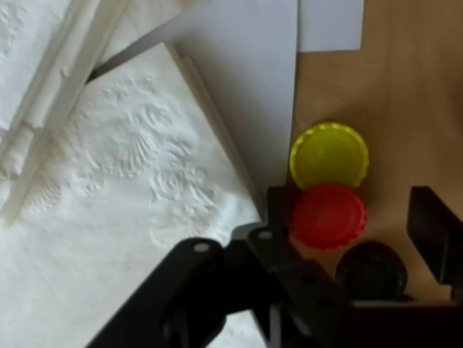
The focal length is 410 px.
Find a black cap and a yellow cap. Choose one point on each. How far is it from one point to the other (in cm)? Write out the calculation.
Black cap: pixel (371, 271), depth ≈ 17.8 cm
Yellow cap: pixel (329, 153), depth ≈ 16.2 cm
Gap across the image ≈ 5.4 cm
Depth gap = 17.8 - 16.2 = 1.6 cm
Distance = √(gap across the image² + depth gap²) = √(5.4² + 1.6²) = 5.6 cm
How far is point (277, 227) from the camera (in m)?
0.131
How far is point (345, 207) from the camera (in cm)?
15.7
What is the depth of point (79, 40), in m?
0.129
